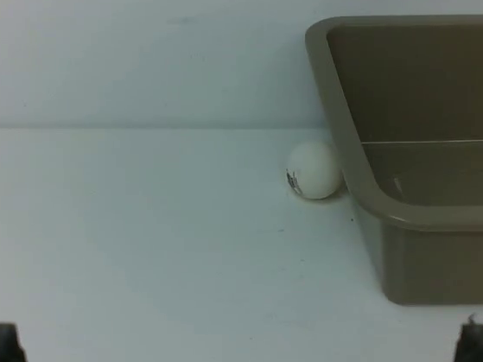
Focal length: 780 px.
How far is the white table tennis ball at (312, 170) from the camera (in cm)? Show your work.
True size: about 3.8 cm
Opposite edges: (304, 143), (320, 198)
Size in the image = sqrt((320 - 304)^2 + (198 - 143)^2) = 57 px
Depth = focal length * true size / size in the image = 780 * 3.8 / 57 = 52.0 cm
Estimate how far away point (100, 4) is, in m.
0.540
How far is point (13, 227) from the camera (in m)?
0.502
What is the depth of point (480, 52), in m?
0.560
